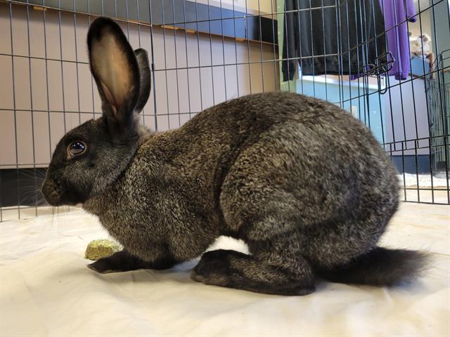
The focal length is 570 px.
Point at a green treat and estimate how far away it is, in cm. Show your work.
Position in the image: (101, 248)
Endpoints: (85, 253), (119, 245)
Size in the image = sqrt((119 - 85)^2 + (253 - 245)^2) = 35 px
Real size ≈ 4.4 cm
Depth = focal length * real size / size in the image = 570 * 4.4 / 35 = 71.7 cm
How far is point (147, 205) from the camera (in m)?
0.608
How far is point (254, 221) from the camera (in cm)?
55.1
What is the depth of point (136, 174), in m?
0.622
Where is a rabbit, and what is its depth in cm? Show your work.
Position in the image: (230, 183)
Endpoints: (64, 135), (424, 256)
Size in the image = sqrt((424 - 64)^2 + (256 - 135)^2) = 380 px
Real size ≈ 39.1 cm
Depth = focal length * real size / size in the image = 570 * 39.1 / 380 = 58.6 cm
